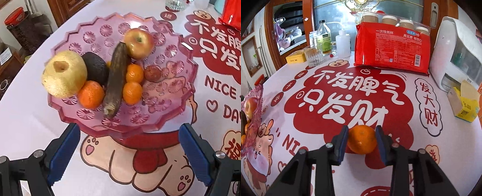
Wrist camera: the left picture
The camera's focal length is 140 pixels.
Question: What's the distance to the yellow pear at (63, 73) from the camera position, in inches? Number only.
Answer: 7

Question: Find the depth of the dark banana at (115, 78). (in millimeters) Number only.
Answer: 240

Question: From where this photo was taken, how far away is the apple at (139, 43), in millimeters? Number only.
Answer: 252

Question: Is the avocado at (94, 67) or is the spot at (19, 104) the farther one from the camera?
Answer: spot at (19, 104)

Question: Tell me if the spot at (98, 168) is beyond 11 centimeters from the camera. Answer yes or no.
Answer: yes

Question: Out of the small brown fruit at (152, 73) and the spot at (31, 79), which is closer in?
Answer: small brown fruit at (152, 73)

